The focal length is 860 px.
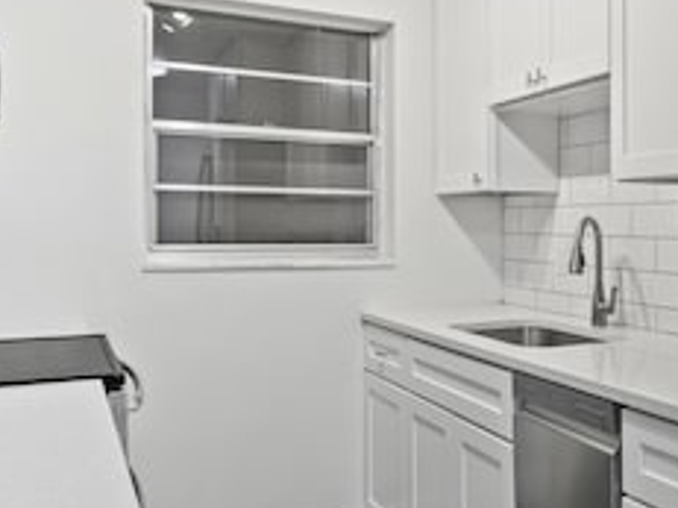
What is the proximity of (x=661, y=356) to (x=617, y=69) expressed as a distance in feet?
2.61

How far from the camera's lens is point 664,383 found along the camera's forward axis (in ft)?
5.77

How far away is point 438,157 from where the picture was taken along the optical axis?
3521mm

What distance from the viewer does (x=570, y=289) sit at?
122 inches

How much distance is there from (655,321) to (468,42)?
1307mm

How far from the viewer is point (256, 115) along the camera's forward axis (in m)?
3.51

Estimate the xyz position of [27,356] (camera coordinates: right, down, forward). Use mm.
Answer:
(-850, 286, 2739)

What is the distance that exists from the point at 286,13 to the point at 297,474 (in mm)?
1764

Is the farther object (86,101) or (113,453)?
(86,101)

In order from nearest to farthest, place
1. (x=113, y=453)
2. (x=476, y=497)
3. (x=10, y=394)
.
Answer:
(x=113, y=453)
(x=10, y=394)
(x=476, y=497)

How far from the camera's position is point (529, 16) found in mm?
2751

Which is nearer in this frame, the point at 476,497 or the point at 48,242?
the point at 476,497

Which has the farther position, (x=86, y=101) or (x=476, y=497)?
(x=86, y=101)

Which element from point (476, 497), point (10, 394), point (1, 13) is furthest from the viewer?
point (1, 13)

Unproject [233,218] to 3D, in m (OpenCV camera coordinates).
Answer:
(-0.37, -0.14, 3.48)

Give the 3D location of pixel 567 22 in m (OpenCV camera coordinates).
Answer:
(0.71, -0.71, 2.51)

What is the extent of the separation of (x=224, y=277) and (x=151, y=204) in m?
0.37

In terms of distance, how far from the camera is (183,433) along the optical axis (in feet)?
10.7

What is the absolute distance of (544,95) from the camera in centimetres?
271

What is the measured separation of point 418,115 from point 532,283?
837 millimetres

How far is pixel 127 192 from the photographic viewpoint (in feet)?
10.5

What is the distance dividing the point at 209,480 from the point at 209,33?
1654 millimetres

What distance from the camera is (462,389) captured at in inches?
101
